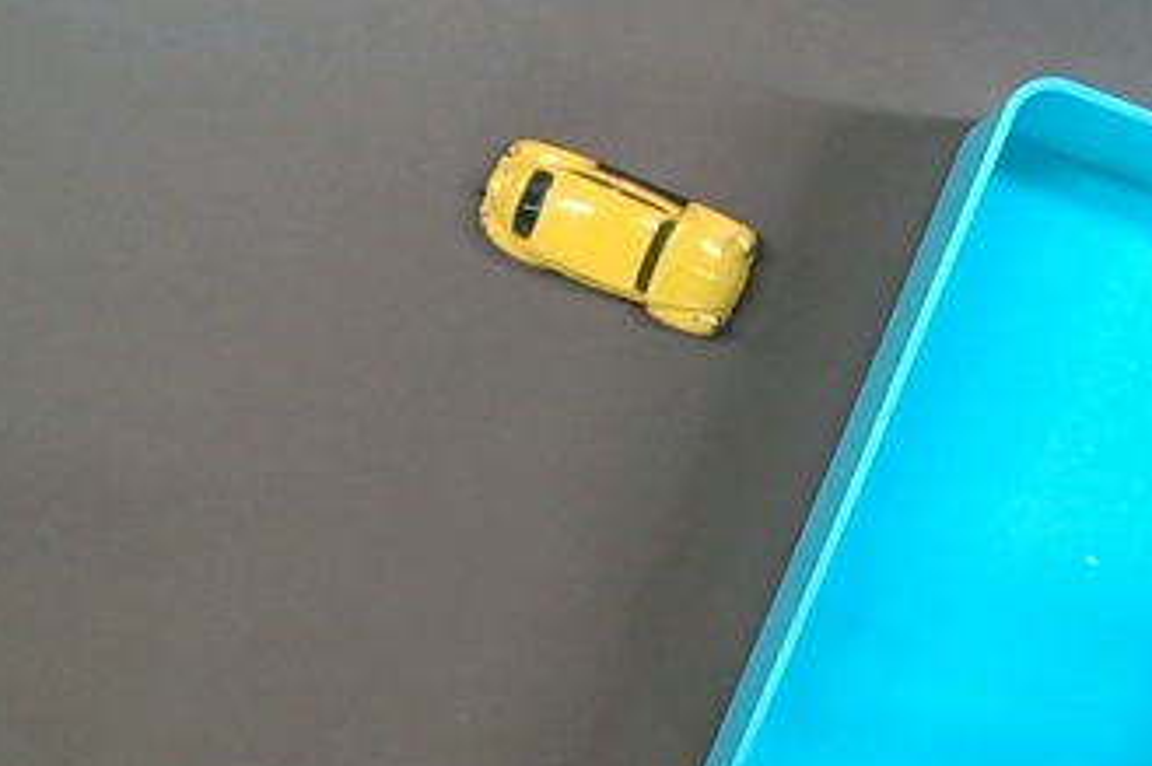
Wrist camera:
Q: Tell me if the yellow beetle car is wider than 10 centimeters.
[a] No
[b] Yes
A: [a] No
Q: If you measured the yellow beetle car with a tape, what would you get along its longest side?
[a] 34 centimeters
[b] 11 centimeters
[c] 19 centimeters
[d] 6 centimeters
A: [b] 11 centimeters
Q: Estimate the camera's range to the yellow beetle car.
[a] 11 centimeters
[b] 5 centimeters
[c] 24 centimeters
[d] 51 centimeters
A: [d] 51 centimeters
